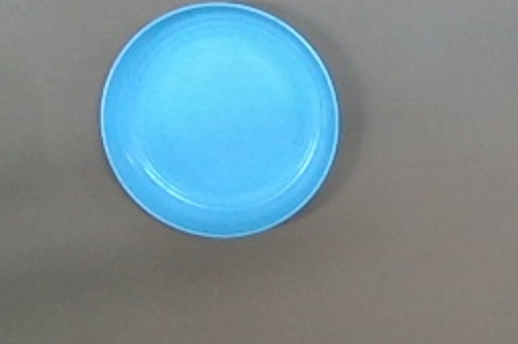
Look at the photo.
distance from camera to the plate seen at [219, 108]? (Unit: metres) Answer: 0.656 metres
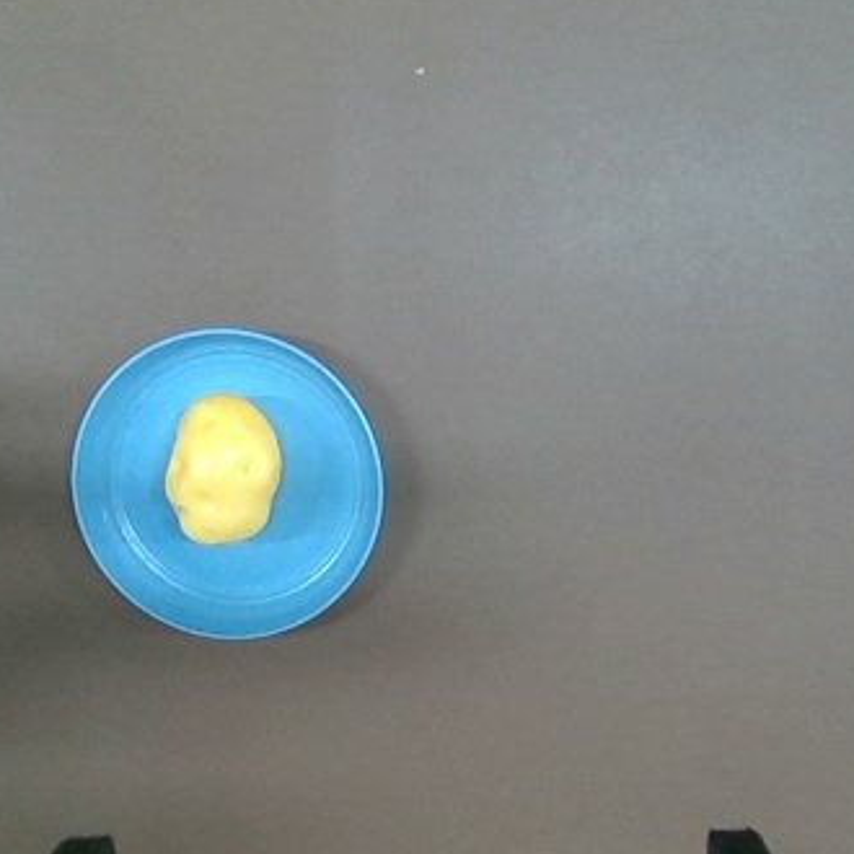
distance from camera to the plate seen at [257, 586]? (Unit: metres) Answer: 0.648 metres
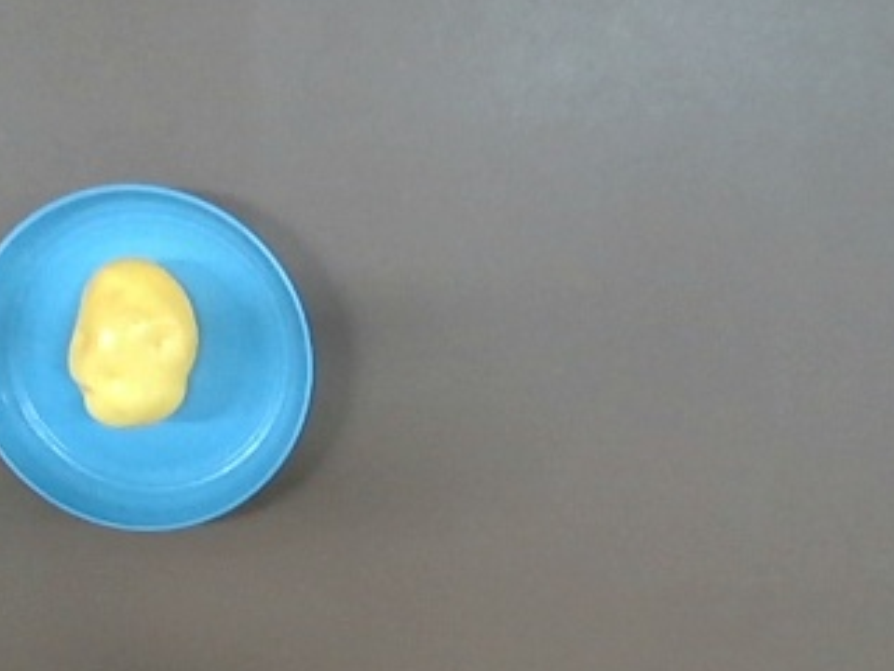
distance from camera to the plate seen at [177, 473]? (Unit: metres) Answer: 0.628 metres
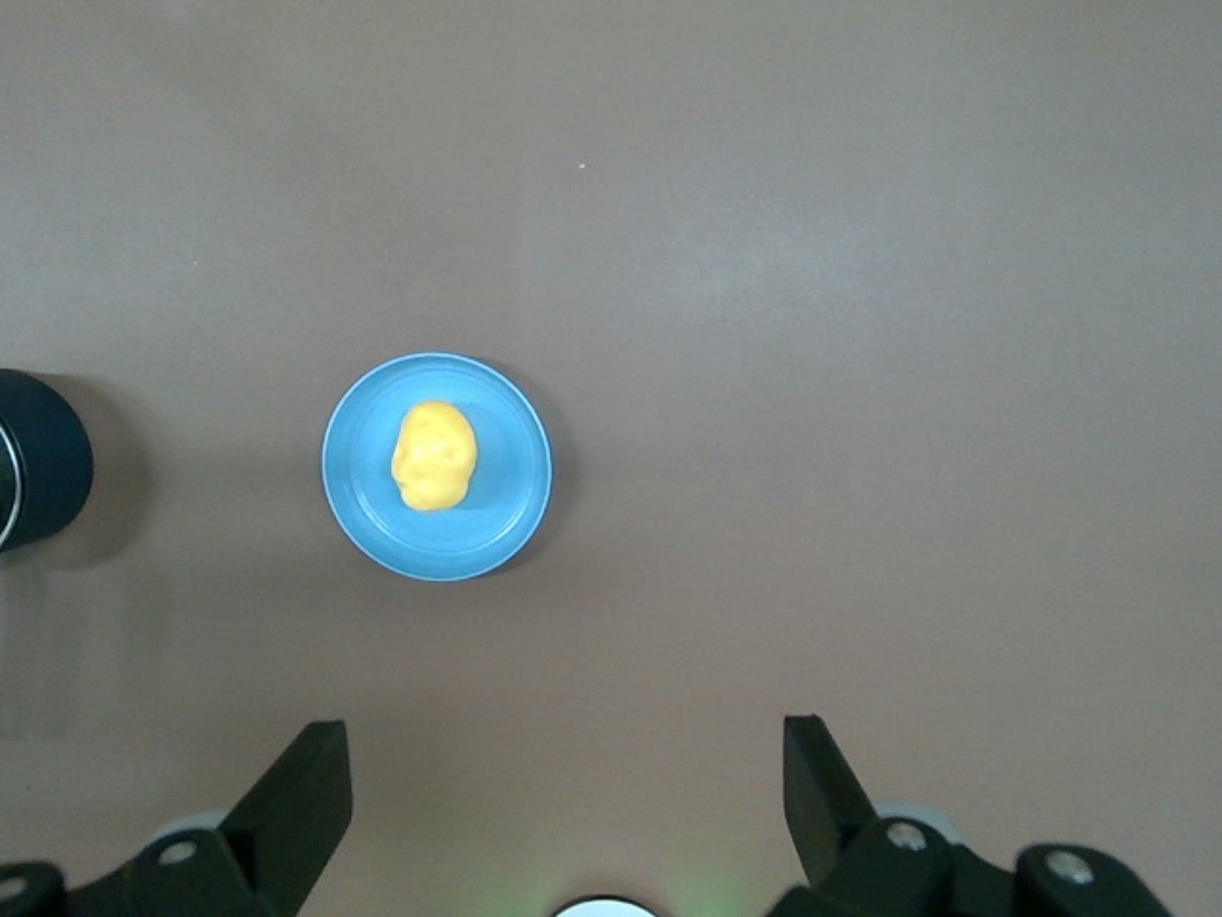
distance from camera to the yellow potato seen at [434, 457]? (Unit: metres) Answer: 0.594 metres
